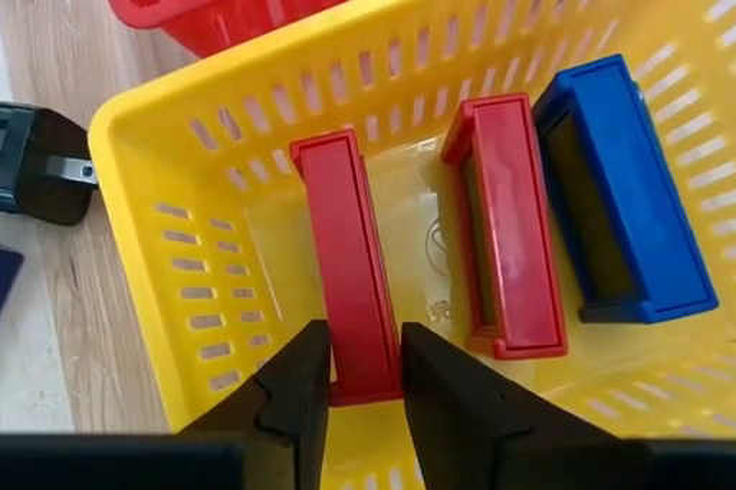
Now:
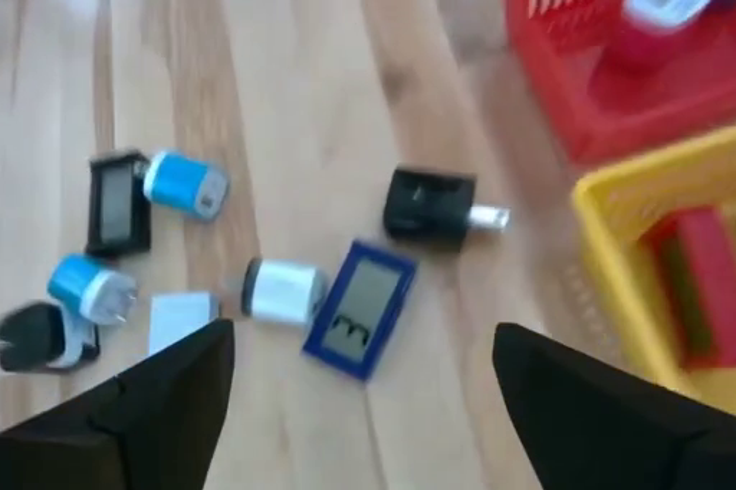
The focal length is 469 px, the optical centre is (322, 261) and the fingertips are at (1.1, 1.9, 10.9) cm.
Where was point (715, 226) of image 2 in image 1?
[349, 170]
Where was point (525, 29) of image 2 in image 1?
out of view
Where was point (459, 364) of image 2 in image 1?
[71, 388]
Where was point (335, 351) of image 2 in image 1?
out of view
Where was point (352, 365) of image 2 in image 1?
out of view
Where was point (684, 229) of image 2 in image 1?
[308, 177]
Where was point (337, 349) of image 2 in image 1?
out of view
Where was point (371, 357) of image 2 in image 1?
out of view
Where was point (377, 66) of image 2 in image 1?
out of view
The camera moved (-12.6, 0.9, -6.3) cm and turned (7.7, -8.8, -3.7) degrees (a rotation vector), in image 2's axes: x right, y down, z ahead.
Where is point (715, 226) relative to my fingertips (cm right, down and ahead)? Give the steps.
In image 1: (349, 170)
Lens distortion: small
Without the rotation = (349, 170) rotated by (-7.7, 8.8, 3.7) degrees = (425, 237)
Shift in x = 425 - 715 = -290 px
Pixels from centre = 425 - 322 = 103 px
Depth = (focal length * move right - pixels from centre * move ahead) / shift = (469 * (-12.6) - 103 * (-6.3)) / (-290) = (-5909.4 - (-648.9)) / (-290) = -5260.5 / (-290) = 18.1 cm
Right of the camera: about 15.4 cm
Down from the camera: about -1.4 cm
From the fingertips = (right, down, depth) - fingertips = (15.4, -1.4, 18.1) - (1.1, 1.9, 10.9) = (14.3, -3.3, 7.2) cm
Would the fingertips close on that exact spot? no
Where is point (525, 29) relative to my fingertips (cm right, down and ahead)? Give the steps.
In image 1: out of view, so can't triangulate
Estimated depth: about 21.0 cm
Right of the camera: about 9.2 cm
Down from the camera: about -10.5 cm
From the fingertips = (right, down, depth) - fingertips = (9.2, -10.5, 21.0) - (1.1, 1.9, 10.9) = (8.1, -12.4, 10.1) cm
Would the fingertips close on that exact spot? no
